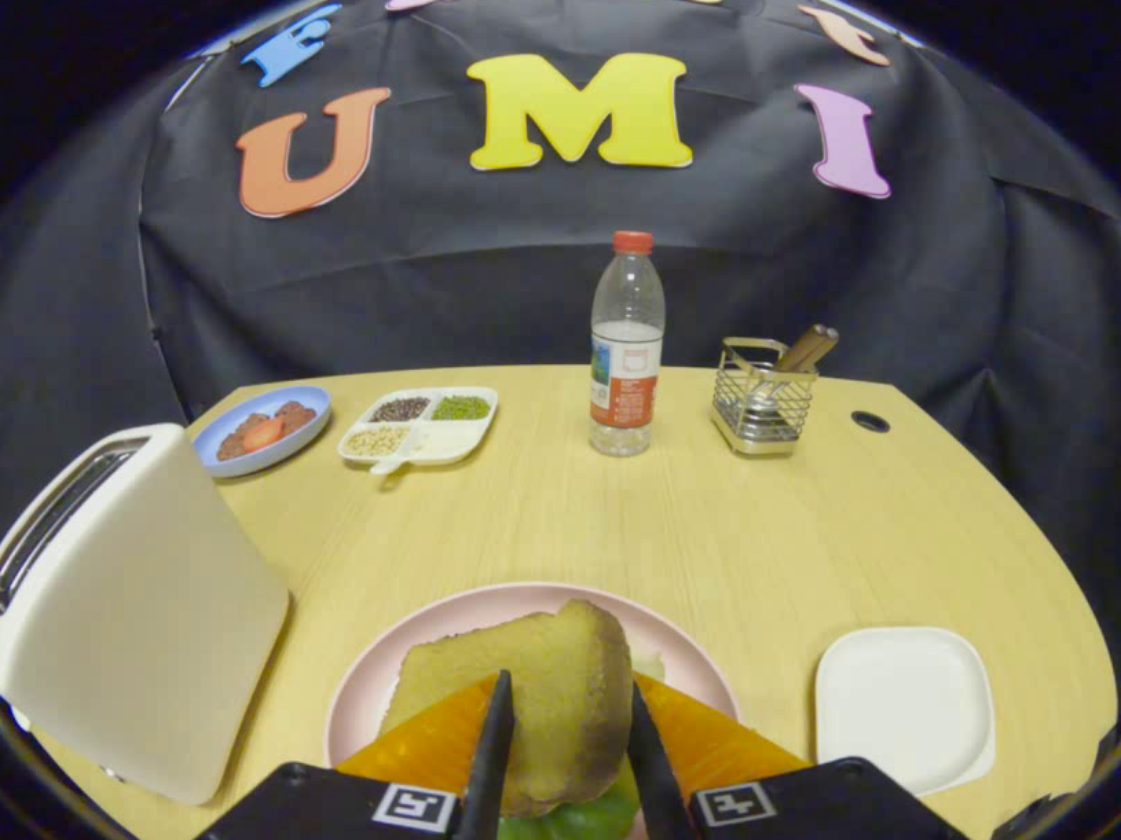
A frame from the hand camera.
**Am I right that the plastic bottle at (627,318) is wider than 0.08 m? Write 1 for yes and 0 for no.**
0

